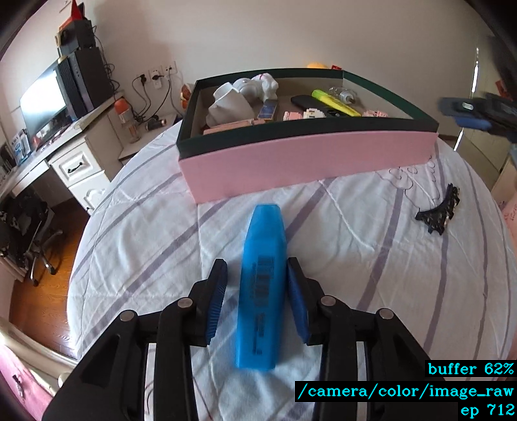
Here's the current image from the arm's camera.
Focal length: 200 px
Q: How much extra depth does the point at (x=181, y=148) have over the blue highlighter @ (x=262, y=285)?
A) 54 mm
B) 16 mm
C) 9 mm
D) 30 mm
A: D)
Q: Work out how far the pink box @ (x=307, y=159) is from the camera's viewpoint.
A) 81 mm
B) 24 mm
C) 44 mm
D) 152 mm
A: D)
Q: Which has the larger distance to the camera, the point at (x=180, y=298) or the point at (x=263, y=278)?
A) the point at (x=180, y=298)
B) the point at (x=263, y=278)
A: B)
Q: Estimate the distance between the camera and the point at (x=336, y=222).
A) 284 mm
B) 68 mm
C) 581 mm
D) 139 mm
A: D)
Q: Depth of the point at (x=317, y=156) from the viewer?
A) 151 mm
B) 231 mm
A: A)
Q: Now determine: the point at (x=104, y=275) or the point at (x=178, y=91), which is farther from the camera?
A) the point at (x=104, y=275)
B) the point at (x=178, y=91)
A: B)
